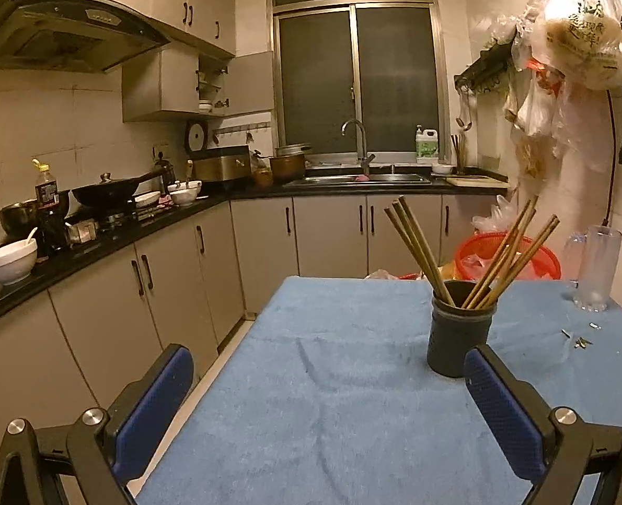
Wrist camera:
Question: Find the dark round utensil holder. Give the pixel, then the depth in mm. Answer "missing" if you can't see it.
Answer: (461, 335), 330 mm

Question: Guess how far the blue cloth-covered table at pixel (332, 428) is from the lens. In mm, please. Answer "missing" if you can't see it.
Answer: around 296 mm

